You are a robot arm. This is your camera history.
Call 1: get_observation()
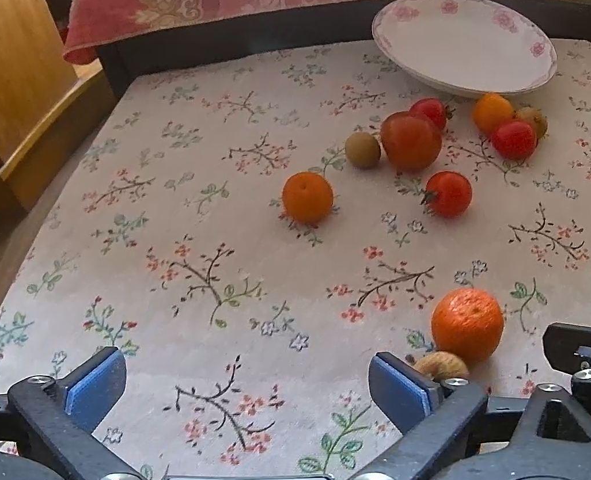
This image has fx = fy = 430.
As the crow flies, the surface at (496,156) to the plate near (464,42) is 7 in.
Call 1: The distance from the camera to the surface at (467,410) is 3 in.
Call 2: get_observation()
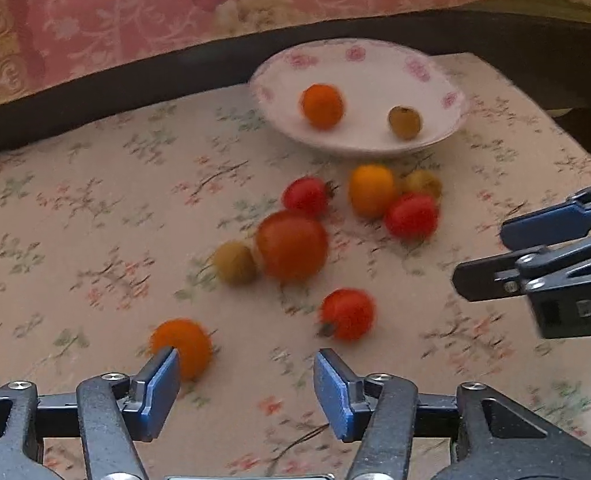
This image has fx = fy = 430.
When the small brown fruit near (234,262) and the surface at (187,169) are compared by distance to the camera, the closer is the small brown fruit near (234,262).
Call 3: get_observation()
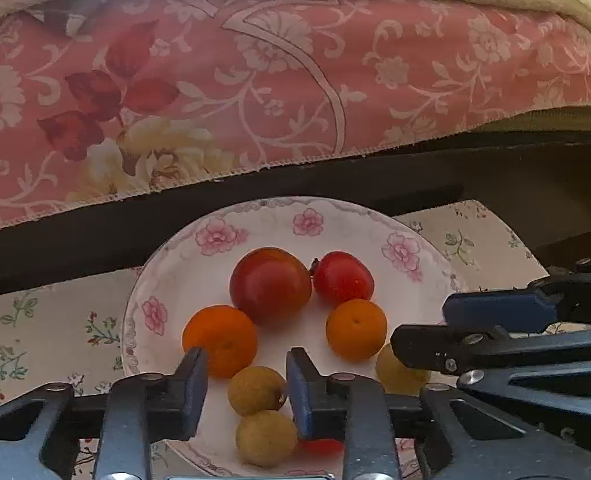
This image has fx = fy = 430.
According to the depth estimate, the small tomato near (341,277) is 9 in from the camera.
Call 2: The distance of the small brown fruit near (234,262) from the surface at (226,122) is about 7 in.
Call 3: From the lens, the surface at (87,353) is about 9 in away.
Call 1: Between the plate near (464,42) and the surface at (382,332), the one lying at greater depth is the plate near (464,42).
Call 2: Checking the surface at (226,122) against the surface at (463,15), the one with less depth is the surface at (226,122).
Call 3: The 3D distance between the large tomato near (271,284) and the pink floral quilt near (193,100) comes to 4 in.
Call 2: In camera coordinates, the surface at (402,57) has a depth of 15 in.
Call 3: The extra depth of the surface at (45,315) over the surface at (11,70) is 2 in.
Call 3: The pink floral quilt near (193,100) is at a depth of 9 in.
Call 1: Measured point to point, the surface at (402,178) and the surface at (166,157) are 8 in apart.
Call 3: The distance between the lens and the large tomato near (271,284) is 8 in.
